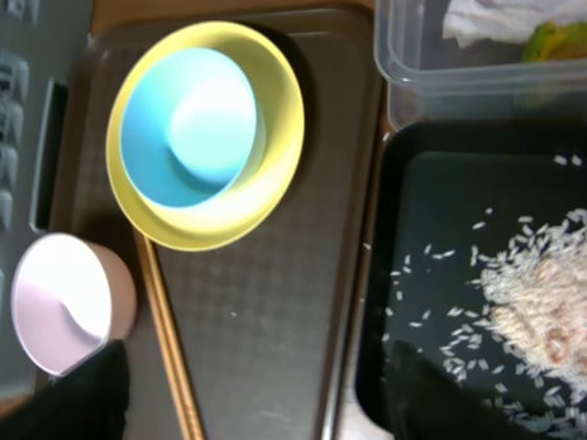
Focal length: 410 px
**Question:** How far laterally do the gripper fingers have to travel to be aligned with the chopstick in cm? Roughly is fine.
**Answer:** Left: 9 cm.

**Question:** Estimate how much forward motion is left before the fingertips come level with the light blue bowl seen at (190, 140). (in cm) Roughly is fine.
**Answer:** 27 cm.

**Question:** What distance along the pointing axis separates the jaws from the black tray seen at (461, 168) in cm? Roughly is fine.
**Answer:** 19 cm.

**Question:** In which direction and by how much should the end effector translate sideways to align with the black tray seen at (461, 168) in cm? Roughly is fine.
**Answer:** Right: 13 cm.

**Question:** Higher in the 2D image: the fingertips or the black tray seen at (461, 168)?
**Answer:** The black tray seen at (461, 168).

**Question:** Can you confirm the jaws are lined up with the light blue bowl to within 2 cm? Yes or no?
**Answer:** No.

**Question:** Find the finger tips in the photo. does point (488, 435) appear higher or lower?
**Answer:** Lower.

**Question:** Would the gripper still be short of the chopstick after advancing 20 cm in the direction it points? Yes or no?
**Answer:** Yes.

